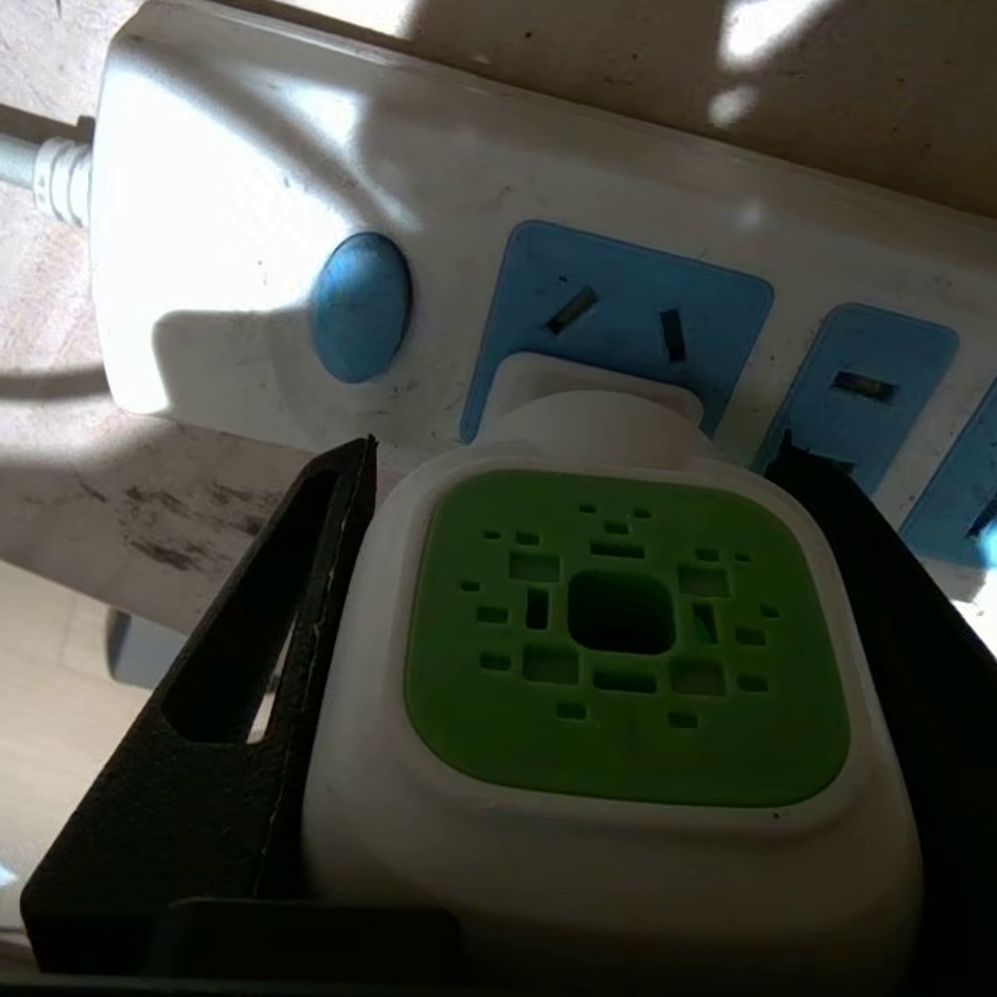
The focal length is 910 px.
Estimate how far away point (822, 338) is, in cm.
11.9
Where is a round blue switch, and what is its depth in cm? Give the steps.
Position in the image: (361, 280)
Endpoints: (361, 233), (361, 381)
Span in pixels = 381 - 233 = 148 px
Actual span ≈ 2.0 cm
Depth = focal length * actual span / span in pixels = 910 * 2.0 / 148 = 12.3 cm
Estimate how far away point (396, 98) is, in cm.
10.9
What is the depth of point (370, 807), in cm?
7.5
